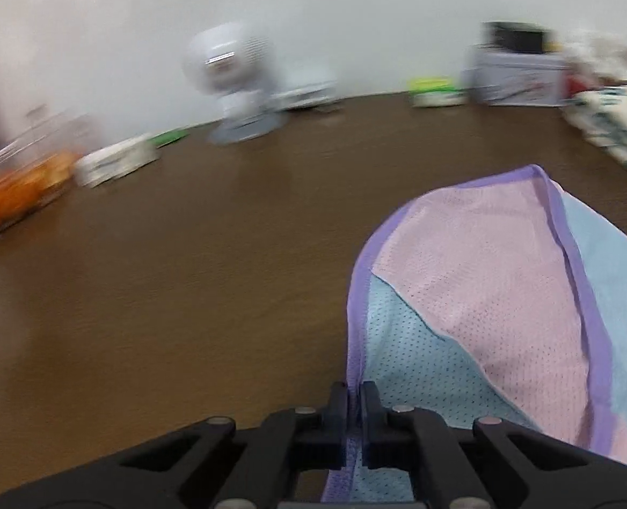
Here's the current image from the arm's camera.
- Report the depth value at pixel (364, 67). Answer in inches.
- ~18.4 inches
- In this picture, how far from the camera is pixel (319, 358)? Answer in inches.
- ~7.3 inches
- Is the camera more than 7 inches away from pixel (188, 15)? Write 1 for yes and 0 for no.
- 1
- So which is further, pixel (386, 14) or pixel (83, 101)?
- Pixel (83, 101)
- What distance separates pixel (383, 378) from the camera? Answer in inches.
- ~6.1 inches
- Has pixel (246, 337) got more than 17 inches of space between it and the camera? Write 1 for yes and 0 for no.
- 0
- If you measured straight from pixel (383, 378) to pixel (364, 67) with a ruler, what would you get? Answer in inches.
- ~16.7 inches
